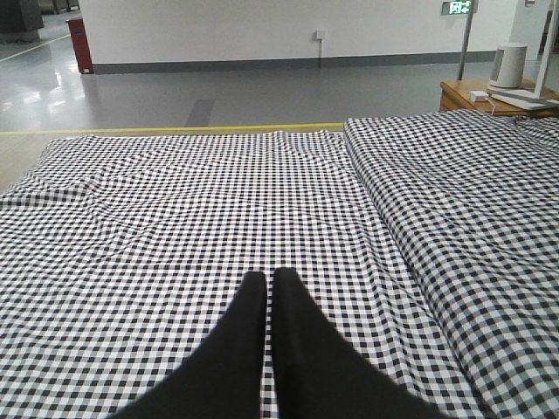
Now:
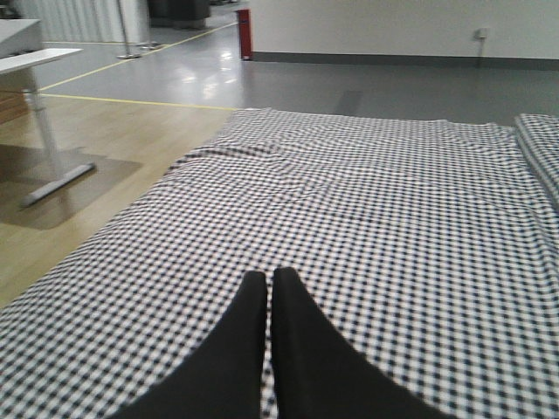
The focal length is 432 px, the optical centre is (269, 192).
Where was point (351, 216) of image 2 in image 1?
[177, 265]
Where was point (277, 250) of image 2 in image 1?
[77, 335]
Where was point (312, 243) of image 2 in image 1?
[125, 315]
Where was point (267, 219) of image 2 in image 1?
[70, 290]
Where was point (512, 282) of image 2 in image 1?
[345, 317]
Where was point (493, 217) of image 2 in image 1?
[326, 238]
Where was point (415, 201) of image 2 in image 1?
[249, 232]
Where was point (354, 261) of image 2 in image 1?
[174, 330]
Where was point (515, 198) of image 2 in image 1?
[346, 212]
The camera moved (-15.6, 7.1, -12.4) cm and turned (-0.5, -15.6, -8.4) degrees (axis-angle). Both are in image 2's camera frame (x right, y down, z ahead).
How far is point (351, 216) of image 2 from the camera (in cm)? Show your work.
In image 1: (177, 265)
Lens distortion: small
With the camera's turn undone = (177, 265) rotated by (0.5, 15.6, 8.4) degrees = (287, 254)
Shift in x = 287 - 351 = -64 px
Pixels from centre = 287 - 269 = 18 px
Depth = (focal length × move right - pixels from centre × move ahead) / shift = (432 × (-15.6) - 18 × (-12.4)) / (-64) = (-6739.2 - (-223.2)) / (-64) = -6516 / (-64) = 101.8 cm
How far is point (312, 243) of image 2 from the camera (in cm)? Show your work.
In image 1: (125, 315)
Lens distortion: small
With the camera's turn undone = (125, 315) rotated by (0.5, 15.6, 8.4) degrees = (232, 292)
Shift in x = 232 - 312 = -80 px
Pixels from centre = 232 - 269 = -37 px
Depth = (focal length × move right - pixels from centre × move ahead) / shift = (432 × (-15.6) - (-37) × (-12.4)) / (-80) = (-6739.2 - 458.8) / (-80) = -7198 / (-80) = 90.0 cm
